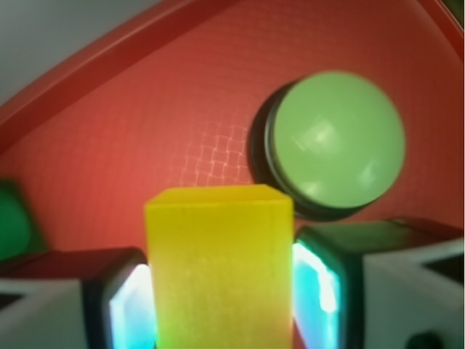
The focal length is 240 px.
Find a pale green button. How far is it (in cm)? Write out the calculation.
Location: (337, 145)
Edges: (295, 82), (370, 203)
Span in the image = sqrt((370 - 295)^2 + (203 - 82)^2) = 142 px
Actual span: about 7.1 cm
Depth = focal length * actual span / span in the image = 240 * 7.1 / 142 = 12.0 cm
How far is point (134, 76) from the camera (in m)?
0.152
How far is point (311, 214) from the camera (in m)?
0.123
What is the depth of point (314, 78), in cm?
11.8
